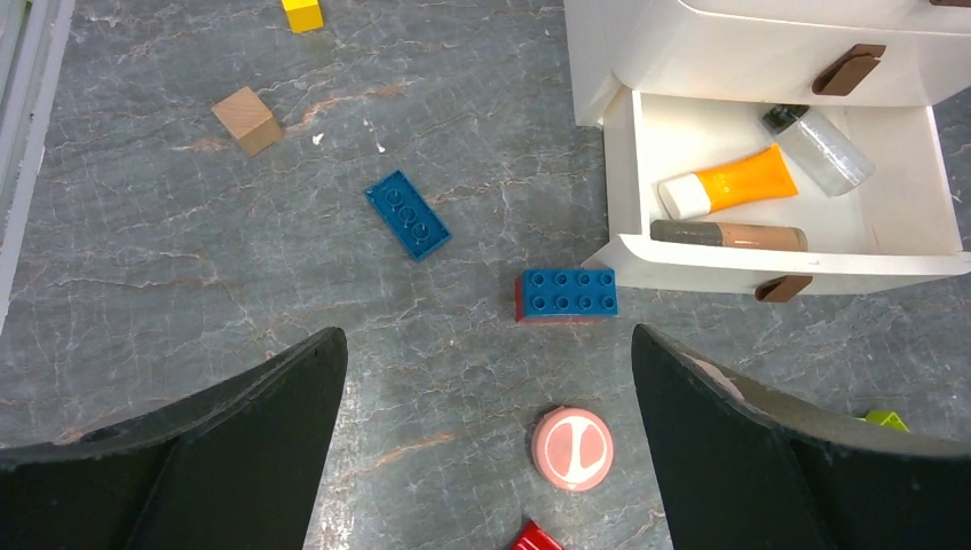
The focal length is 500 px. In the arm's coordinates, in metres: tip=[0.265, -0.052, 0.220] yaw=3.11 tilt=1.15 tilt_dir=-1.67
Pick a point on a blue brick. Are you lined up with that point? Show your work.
Blue brick: at (423, 234)
Going straight down, the gripper lands at: (449, 379)
Offset right in the picture ≈ -0.021 m
Offset up in the picture ≈ 0.104 m
Picture right, in the arm's axes = (cos(yaw), sin(yaw)) = (cos(3.11), sin(3.11)) = (-1.000, 0.032)
Picture up, in the arm's axes = (-sin(yaw), cos(yaw)) = (-0.032, -1.000)
Move = offset right · picture right + offset up · picture up = -0.021 · (-1.000, 0.032) + 0.104 · (-0.032, -1.000) = (0.018, -0.105) m
Goal = tip + move = (0.265, -0.052) + (0.018, -0.105) = (0.283, -0.157) m
Length of the move = √(0.018² + (-0.105)²) = 0.107 m
Lined up (within 0.02 m)? 0.107 ≥ 0.02, so no
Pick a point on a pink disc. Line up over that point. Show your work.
Pink disc: at (571, 438)
Going straight down, the gripper lands at: (449, 379)
Offset right in the picture ≈ 0.083 m
Offset up in the picture ≈ -0.040 m
Picture right, in the arm's axes = (cos(yaw), sin(yaw)) = (cos(3.11), sin(3.11)) = (-1.000, 0.032)
Picture up, in the arm's axes = (-sin(yaw), cos(yaw)) = (-0.032, -1.000)
Move = offset right · picture right + offset up · picture up = 0.083 · (-1.000, 0.032) + (-0.040) · (-0.032, -1.000) = (-0.082, 0.043) m
Goal = tip + move = (0.265, -0.052) + (-0.082, 0.043) = (0.183, -0.009) m
Length of the move = √((-0.082)² + 0.043²) = 0.093 m
Lined up before moving (within 0.02 m)? 0.093 ≥ 0.02, so no
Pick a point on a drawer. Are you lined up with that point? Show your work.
Drawer: at (881, 229)
Going straight down, the gripper lands at: (449, 379)
Offset right in the picture ≈ 0.348 m
Offset up in the picture ≈ 0.117 m
Picture right, in the arm's axes = (cos(yaw), sin(yaw)) = (cos(3.11), sin(3.11)) = (-1.000, 0.032)
Picture up, in the arm's axes = (-sin(yaw), cos(yaw)) = (-0.032, -1.000)
Move = offset right · picture right + offset up · picture up = 0.348 · (-1.000, 0.032) + 0.117 · (-0.032, -1.000) = (-0.352, -0.106) m
Goal = tip + move = (0.265, -0.052) + (-0.352, -0.106) = (-0.087, -0.158) m
Length of the move = √((-0.352)² + (-0.106)²) = 0.368 m
Lined up (within 0.02 m)? 0.368 ≥ 0.02, so no
